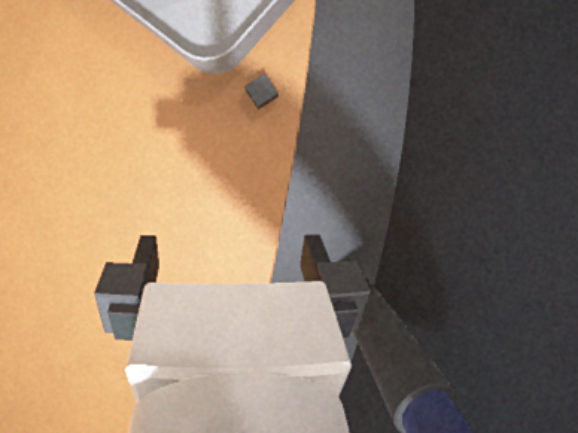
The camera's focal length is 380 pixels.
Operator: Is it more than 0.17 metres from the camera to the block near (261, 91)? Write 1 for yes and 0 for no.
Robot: 1
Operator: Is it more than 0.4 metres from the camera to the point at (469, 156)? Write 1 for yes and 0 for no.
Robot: 1
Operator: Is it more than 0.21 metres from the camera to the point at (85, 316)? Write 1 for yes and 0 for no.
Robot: 1
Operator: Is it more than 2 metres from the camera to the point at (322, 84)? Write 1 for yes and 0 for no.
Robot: 0
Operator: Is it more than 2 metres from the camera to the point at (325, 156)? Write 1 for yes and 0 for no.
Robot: 0
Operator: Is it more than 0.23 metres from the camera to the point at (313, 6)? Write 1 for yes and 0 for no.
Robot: 1
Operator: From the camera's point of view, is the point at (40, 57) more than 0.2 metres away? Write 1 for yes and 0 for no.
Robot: 1
